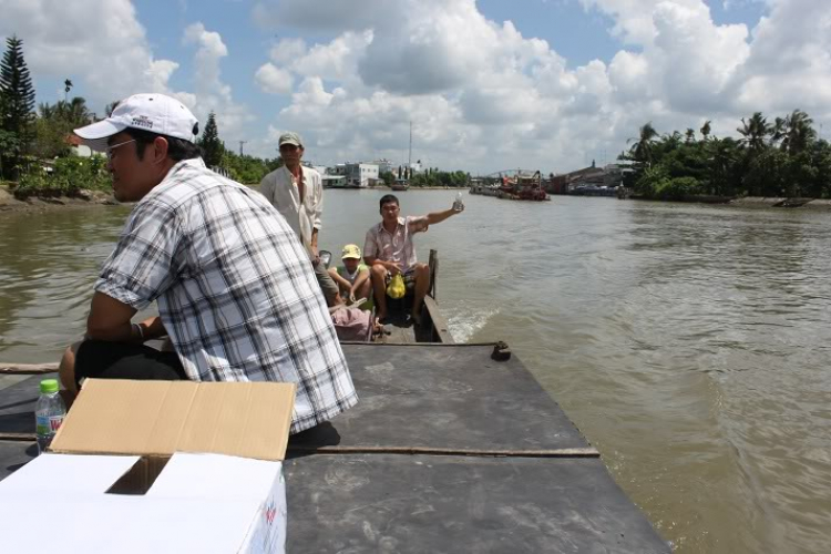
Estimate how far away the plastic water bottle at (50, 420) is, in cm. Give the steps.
Edge pixels: (41, 380), (46, 448)
Physical size ~ 25.1 cm
Size in the image = sqrt((46 - 41)**2 + (448 - 380)**2) = 68 px
Focal length ~ 600 px
Depth = focal length * physical size / size in the image = 600 * 25.1 / 68 = 221.5 cm
